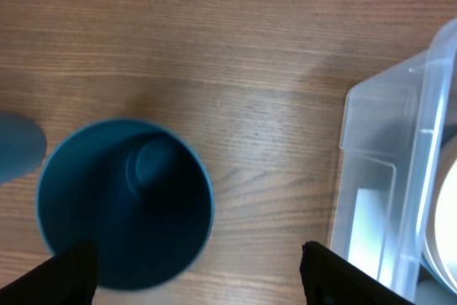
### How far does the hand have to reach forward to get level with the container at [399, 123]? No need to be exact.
0.20 meters

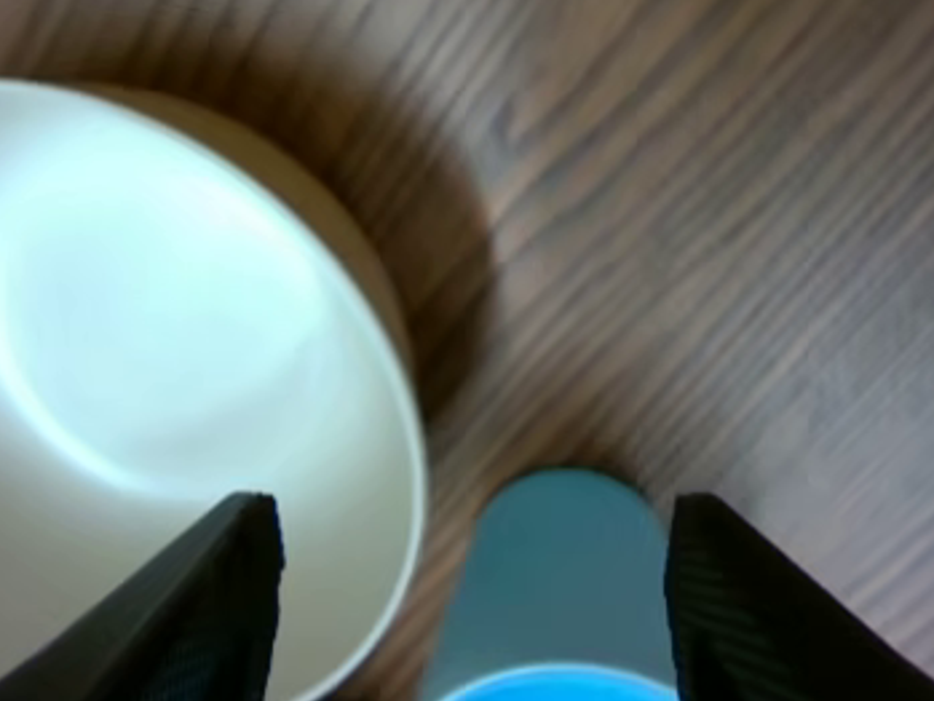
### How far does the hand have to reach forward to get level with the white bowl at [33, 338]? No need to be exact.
0.15 meters

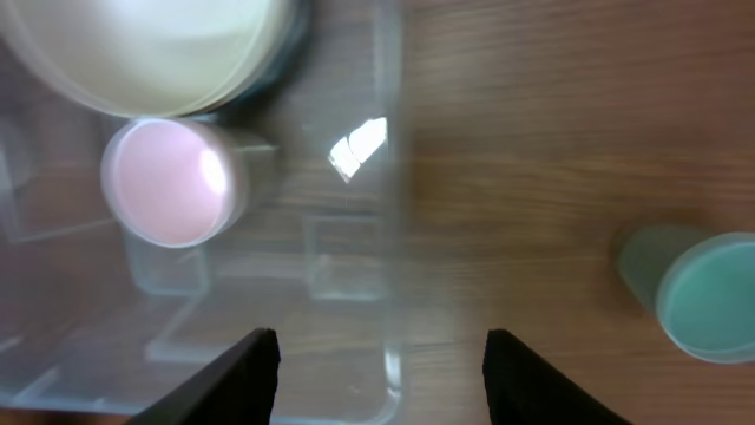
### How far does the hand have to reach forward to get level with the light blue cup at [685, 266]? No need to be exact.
0.12 meters

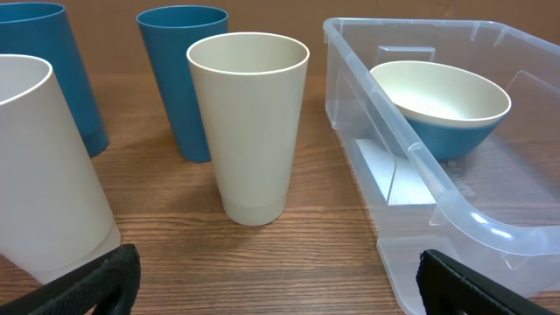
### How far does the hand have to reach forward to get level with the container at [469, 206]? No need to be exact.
0.05 meters

